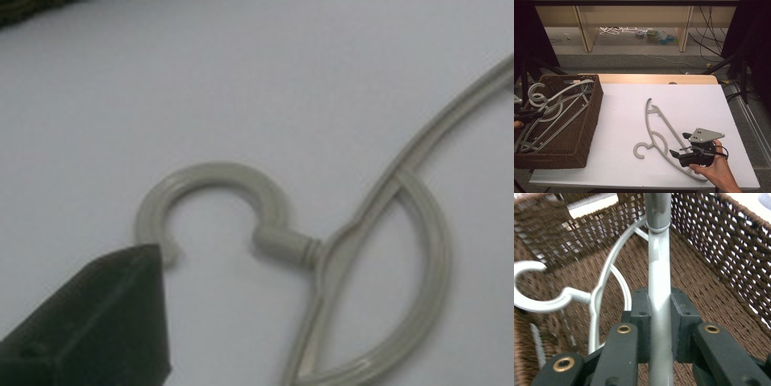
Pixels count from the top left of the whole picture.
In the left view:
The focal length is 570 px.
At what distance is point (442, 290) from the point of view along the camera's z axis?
0.220 meters

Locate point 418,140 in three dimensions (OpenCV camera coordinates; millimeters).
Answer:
(79, -26, 274)

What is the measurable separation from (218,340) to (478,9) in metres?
0.267

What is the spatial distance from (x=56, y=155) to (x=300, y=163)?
0.119 metres

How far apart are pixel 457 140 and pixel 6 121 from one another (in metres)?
0.230

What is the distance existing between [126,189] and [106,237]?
0.090ft

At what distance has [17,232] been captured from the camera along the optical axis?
0.262 metres

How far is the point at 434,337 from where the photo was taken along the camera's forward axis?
211 mm

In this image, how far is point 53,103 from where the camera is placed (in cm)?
31.9

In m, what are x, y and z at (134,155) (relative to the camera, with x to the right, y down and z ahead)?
(-0.058, -0.017, 0.288)

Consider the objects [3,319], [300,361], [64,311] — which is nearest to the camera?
[64,311]

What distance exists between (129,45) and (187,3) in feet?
0.171

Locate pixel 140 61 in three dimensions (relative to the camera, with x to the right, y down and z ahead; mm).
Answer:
(-64, -73, 338)

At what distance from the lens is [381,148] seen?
0.918 ft

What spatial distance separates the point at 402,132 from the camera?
28.6cm

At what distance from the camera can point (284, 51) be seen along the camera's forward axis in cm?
33.7

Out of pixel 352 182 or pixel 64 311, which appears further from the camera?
pixel 352 182

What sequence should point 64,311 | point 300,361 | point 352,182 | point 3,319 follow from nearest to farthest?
point 64,311 < point 300,361 < point 3,319 < point 352,182

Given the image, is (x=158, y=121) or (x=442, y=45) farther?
(x=442, y=45)

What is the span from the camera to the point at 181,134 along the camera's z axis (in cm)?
29.6

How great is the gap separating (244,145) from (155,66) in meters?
0.082

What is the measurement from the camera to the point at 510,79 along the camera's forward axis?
0.299 m

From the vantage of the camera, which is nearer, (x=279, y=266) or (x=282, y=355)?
(x=282, y=355)
